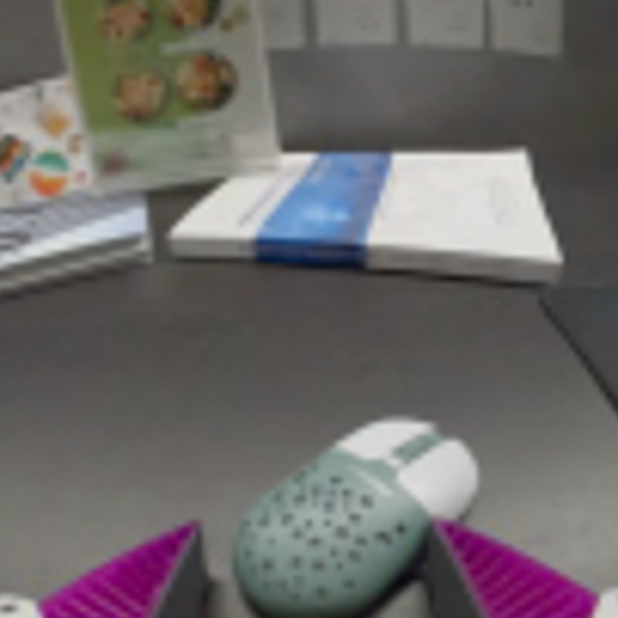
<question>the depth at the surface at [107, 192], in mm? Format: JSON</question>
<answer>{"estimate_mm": 557}</answer>
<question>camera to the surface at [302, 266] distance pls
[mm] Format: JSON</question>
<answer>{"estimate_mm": 402}</answer>
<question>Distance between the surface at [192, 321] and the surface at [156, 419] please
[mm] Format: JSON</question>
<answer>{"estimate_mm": 93}</answer>
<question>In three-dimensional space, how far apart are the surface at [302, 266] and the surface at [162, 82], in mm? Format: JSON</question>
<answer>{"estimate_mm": 264}</answer>
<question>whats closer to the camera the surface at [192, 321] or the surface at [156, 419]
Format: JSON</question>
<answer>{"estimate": "surface at [156, 419]"}</answer>
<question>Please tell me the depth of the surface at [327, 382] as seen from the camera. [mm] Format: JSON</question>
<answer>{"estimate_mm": 283}</answer>
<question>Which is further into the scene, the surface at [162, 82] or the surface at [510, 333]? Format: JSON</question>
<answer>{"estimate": "surface at [162, 82]"}</answer>
